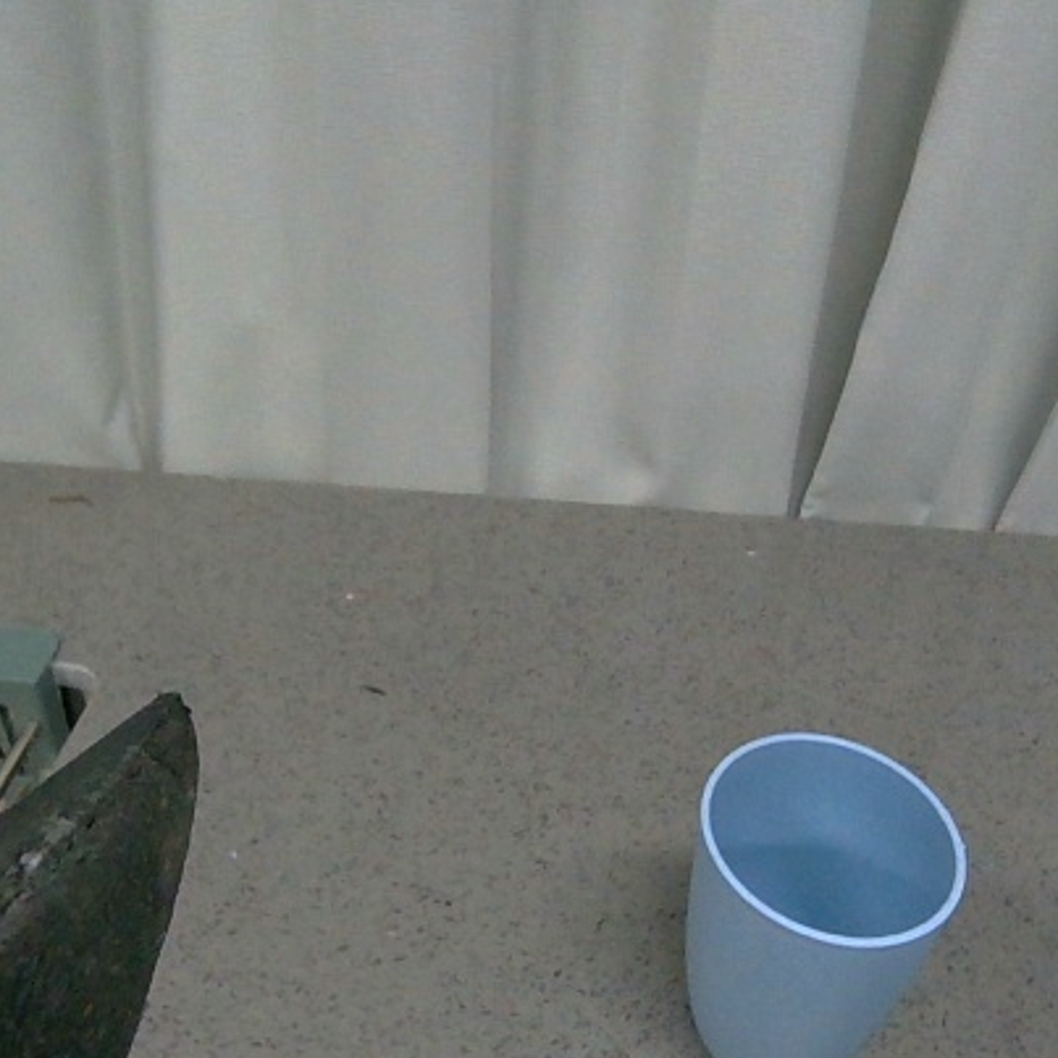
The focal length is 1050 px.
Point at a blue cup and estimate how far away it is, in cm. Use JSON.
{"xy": [830, 865], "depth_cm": 36.2}
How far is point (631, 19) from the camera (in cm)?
50.1
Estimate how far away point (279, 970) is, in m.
0.372
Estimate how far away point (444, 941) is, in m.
0.387
